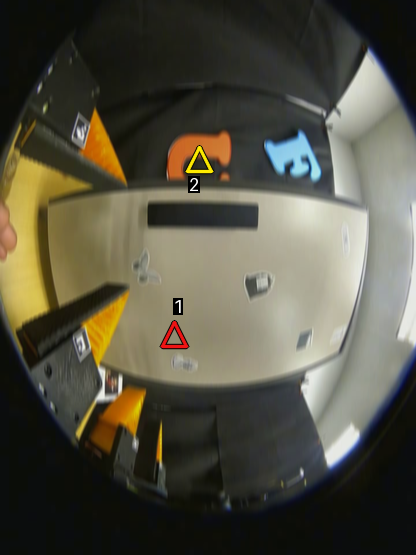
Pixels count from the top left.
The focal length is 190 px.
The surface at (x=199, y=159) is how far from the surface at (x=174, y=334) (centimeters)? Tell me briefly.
The estimated distance from the surface at (x=199, y=159) to the surface at (x=174, y=334) is 62.9 cm.

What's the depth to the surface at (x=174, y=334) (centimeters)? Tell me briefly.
Seen from the camera, the surface at (x=174, y=334) lies at a depth of 28.2 cm.

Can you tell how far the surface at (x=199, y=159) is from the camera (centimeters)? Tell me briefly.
Looking through the camera, the surface at (x=199, y=159) is about 60.4 cm away.

